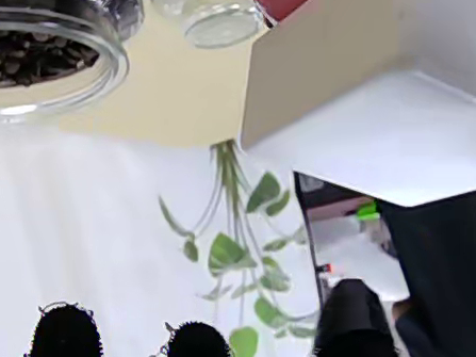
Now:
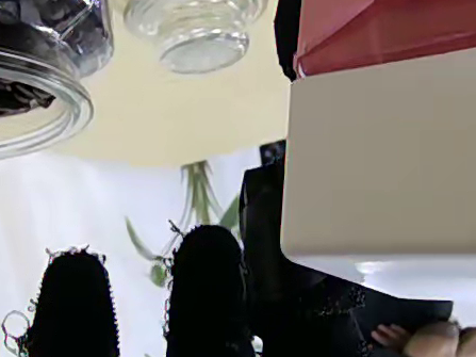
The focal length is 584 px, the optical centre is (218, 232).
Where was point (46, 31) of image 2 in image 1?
out of view
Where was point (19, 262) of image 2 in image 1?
[63, 236]
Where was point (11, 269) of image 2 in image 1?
[55, 241]
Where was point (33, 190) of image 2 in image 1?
[73, 169]
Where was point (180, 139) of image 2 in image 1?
[207, 116]
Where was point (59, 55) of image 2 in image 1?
[101, 20]
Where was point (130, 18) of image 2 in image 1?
out of view
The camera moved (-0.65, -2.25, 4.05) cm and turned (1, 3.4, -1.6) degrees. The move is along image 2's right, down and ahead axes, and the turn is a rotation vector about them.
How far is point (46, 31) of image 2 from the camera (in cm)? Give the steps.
In image 1: out of view, so can't triangulate
Depth: about 15.0 cm
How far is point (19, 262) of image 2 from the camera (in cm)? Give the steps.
In image 1: (63, 236)
Lens distortion: small
Corrected for the turn = (63, 236) rotated by (-1, -3.4, 1.6) degrees = (25, 241)
Parallax in y = 241 - 262 = -21 px
Pixels from centre = 241 - 232 = 9 px
Depth = (focal length * move down - pixels from centre * move ahead) / parallax = (584 * (-2.25) - 9 * 4.05) / (-21) = (-1314 - 36.45) / (-21) = -1350.45 / (-21) = 64.3 cm
